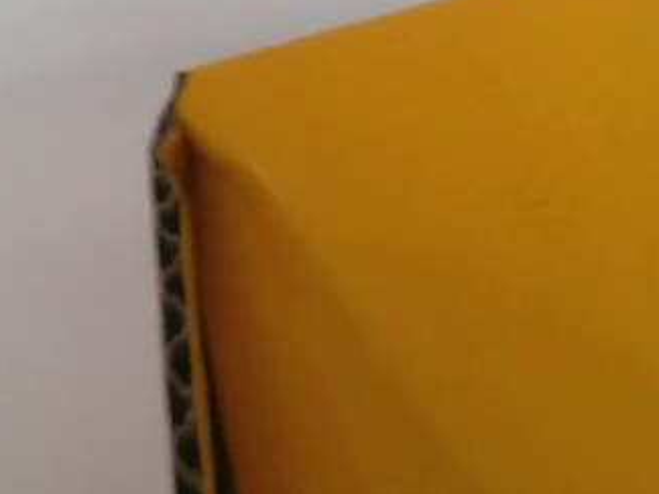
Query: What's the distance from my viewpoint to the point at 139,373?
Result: 24.3 centimeters
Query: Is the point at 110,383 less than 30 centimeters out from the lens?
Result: Yes
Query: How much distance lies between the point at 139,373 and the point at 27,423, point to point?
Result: 3.7 centimeters
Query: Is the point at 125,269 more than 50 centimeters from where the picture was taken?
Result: No
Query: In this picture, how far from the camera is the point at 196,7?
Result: 33.5 centimeters
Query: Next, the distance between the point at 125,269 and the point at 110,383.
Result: 4.1 centimeters
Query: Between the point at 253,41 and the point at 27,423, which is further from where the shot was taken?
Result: The point at 253,41
